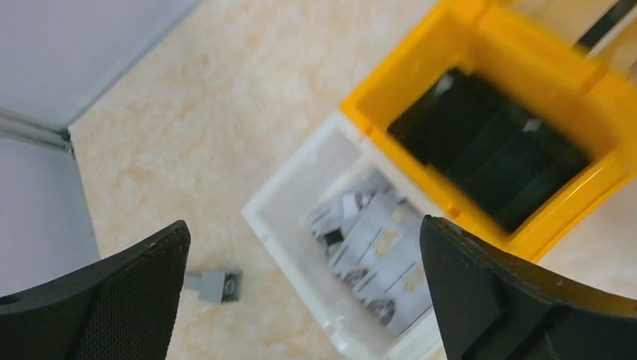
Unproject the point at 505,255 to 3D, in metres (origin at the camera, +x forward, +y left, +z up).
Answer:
(0.108, -0.051, -0.020)

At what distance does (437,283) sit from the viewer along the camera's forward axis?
13.0 cm

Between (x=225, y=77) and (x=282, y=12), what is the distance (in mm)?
105

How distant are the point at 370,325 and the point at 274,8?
0.374 meters

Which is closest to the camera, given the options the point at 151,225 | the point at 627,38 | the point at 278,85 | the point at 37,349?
the point at 37,349

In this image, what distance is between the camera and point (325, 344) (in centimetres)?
36.2

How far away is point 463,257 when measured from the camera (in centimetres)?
10.9

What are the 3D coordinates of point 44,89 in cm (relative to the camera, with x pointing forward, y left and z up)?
(56.5, 40.5, 13.4)

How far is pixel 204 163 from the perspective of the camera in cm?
47.1

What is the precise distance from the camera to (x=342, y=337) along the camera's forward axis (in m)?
0.279

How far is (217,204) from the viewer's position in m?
0.449

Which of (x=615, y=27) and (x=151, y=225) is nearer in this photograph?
(x=615, y=27)

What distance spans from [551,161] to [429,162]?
0.305ft

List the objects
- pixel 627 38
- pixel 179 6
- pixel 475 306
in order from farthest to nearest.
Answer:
pixel 179 6 > pixel 627 38 > pixel 475 306

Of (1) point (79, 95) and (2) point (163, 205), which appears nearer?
(2) point (163, 205)

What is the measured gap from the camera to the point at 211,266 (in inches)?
17.09

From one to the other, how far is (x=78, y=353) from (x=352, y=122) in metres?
0.257

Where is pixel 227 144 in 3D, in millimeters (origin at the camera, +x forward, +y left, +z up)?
(461, 107, 42)

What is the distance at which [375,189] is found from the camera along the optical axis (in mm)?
373

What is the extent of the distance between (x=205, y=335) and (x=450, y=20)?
0.384 meters

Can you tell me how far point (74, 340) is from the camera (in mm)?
73

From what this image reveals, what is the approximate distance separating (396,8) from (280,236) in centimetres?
26.2

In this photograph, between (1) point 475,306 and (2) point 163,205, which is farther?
(2) point 163,205
